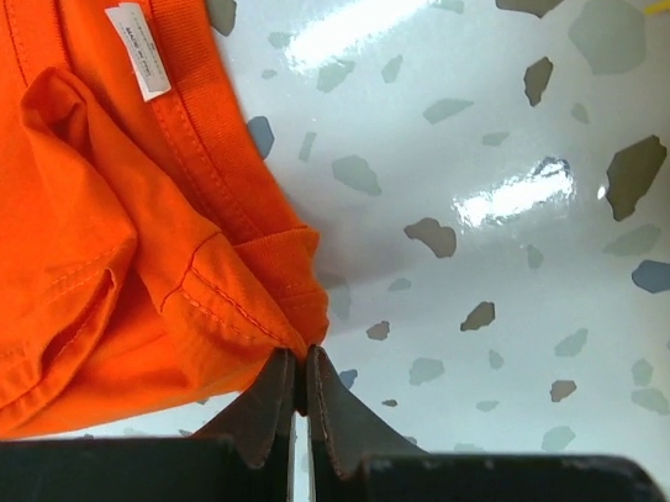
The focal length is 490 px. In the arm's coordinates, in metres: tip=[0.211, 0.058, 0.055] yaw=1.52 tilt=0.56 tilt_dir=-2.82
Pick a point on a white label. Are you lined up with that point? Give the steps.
White label: at (127, 17)
Going straight down, the gripper lands at: (325, 312)
Error right in the picture ≈ -0.065 m
Error up in the picture ≈ 0.101 m
Picture right, in the arm's axes = (cos(yaw), sin(yaw)) = (cos(1.52), sin(1.52)) = (0.051, 0.999)
Picture up, in the arm's axes = (-sin(yaw), cos(yaw)) = (-0.999, 0.051)
Move = error right · picture right + error up · picture up = -0.065 · (0.051, 0.999) + 0.101 · (-0.999, 0.051) = (-0.104, -0.060) m
Goal = tip + move = (0.211, 0.058) + (-0.104, -0.060) = (0.107, -0.002) m
Length of the move = √((-0.104)² + (-0.060)²) = 0.120 m
Lined up (within 0.02 m)? 0.120 ≥ 0.02, so no
